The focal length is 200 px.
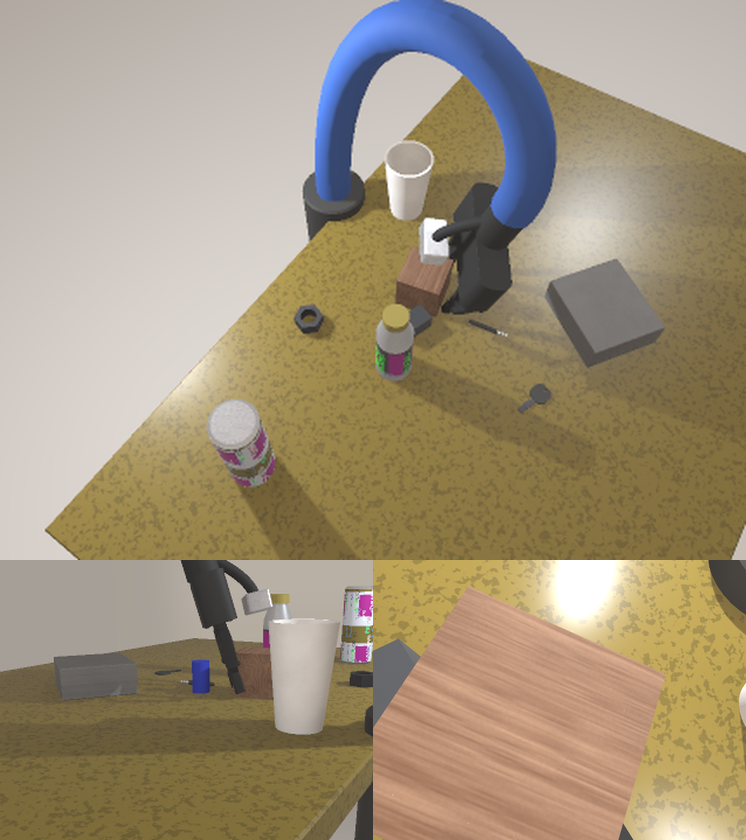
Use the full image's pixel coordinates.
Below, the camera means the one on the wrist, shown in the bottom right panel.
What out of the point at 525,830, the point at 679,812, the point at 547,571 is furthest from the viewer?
the point at 547,571

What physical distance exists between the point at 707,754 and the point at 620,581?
0.116 meters

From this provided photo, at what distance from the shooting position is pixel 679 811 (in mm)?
101

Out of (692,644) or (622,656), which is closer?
(622,656)

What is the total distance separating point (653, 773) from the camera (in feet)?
0.341

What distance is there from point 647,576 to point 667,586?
0.015m

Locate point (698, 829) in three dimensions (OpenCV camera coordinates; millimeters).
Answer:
(70, 65, 100)

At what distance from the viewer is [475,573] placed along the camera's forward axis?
118mm

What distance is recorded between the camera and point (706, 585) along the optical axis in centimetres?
13.8

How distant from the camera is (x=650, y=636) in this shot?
0.123 m

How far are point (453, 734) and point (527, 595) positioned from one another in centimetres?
10.2

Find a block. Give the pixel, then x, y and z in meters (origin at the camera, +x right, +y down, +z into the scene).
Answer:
[511, 733], at (-0.011, 0.007, 0.045)

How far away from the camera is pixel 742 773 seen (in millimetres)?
110

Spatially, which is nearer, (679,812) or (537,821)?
(537,821)

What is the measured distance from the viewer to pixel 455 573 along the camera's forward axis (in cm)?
11.6

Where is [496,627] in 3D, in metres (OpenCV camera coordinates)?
(-0.016, -0.018, 0.050)

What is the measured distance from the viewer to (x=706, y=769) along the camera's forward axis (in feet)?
0.354

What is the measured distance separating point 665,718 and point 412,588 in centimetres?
15.7
